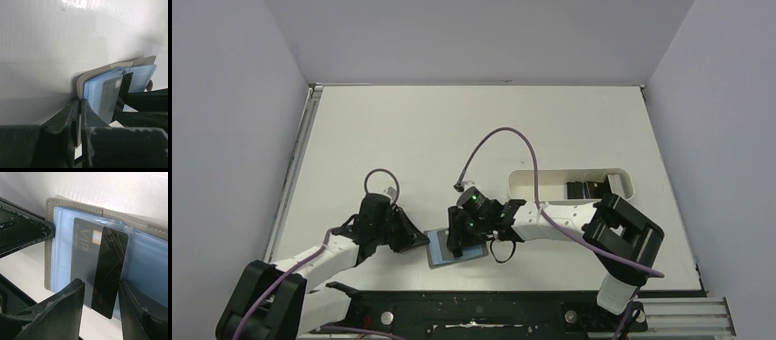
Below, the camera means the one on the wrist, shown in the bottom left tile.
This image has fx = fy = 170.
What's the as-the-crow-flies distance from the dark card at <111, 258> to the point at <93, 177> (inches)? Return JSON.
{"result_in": 2.7}
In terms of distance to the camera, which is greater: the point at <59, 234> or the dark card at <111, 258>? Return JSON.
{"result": "point at <59, 234>"}
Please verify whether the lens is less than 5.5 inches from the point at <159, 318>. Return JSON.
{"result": true}
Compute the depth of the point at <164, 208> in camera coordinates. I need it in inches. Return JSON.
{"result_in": 4.6}
